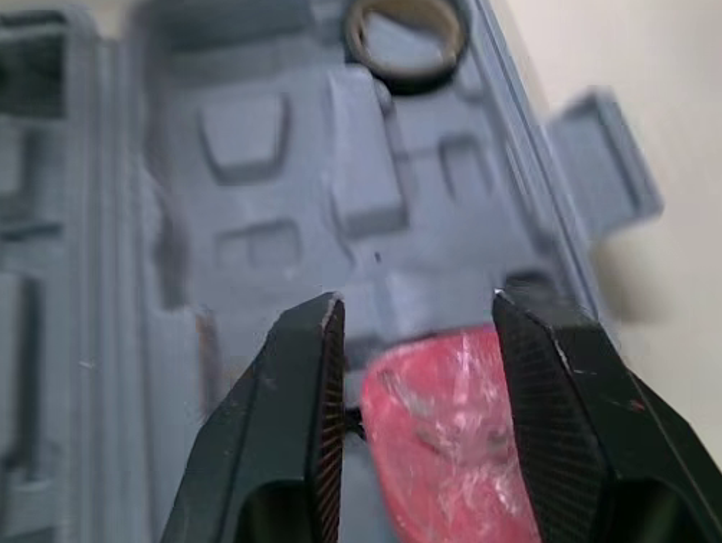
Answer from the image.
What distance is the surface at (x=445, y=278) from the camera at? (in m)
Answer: around 0.156 m
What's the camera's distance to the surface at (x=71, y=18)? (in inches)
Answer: around 7.2 in
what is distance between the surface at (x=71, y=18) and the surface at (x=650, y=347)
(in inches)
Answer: around 8.3 in
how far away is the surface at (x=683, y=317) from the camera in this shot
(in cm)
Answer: around 16.6 cm
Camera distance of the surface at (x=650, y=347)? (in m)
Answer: around 0.162 m
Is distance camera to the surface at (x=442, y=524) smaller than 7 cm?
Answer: no
